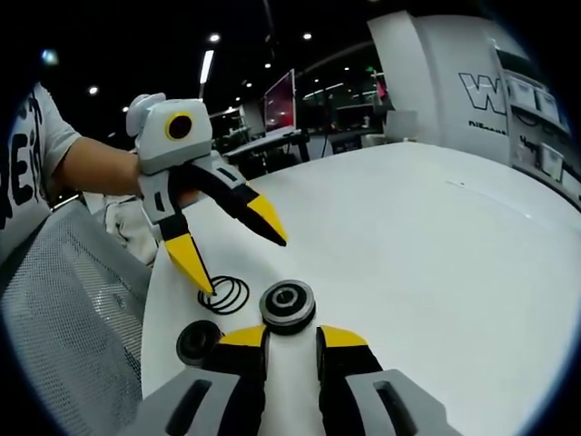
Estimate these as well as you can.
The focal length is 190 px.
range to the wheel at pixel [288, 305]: 5.1 in
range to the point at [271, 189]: 17.2 in
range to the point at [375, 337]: 4.4 in
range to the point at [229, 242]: 10.4 in
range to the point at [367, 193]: 12.4 in
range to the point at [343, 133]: 65.7 in
